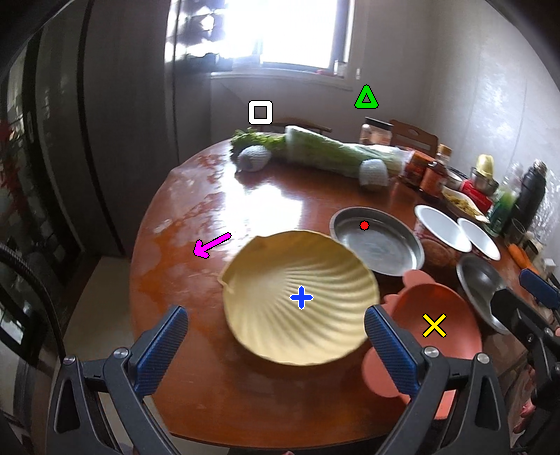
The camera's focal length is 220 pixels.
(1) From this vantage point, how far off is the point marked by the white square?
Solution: Around 1.201 m.
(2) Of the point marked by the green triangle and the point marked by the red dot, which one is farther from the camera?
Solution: The point marked by the green triangle.
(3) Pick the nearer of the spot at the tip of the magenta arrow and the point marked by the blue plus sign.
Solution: The point marked by the blue plus sign.
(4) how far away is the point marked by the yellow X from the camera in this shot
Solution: Around 0.183 m.
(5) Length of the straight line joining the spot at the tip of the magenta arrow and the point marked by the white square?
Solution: Around 1.291 m.
